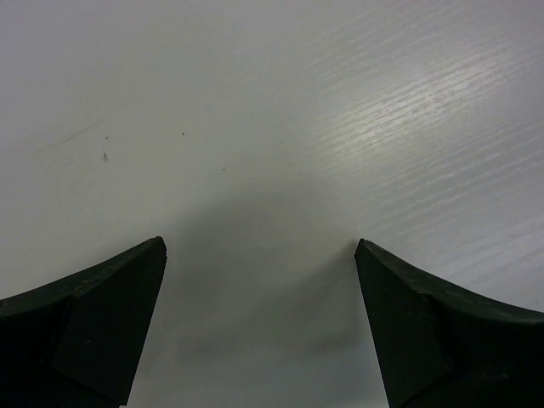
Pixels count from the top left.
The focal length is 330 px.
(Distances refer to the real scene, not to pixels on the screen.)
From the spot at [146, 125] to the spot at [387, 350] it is 14.1 cm.
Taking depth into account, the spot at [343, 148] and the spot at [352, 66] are 3.7 cm apart.
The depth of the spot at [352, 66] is 15.0 cm.
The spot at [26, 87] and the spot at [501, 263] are 24.2 cm apart.
